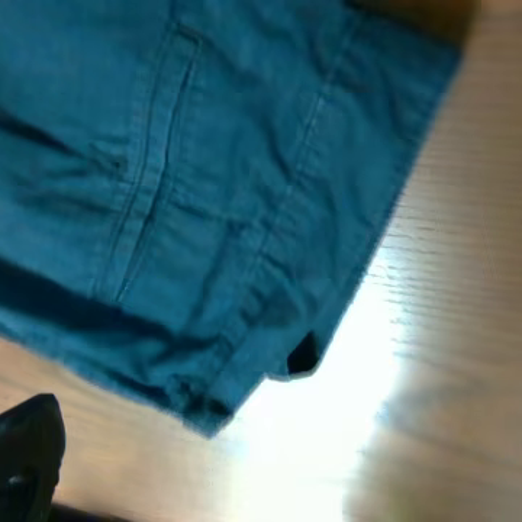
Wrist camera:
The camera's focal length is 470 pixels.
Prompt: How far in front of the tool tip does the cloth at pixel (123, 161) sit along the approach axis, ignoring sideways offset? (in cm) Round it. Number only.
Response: 15

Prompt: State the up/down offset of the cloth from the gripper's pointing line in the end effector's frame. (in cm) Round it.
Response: 2 up

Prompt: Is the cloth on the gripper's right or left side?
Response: left

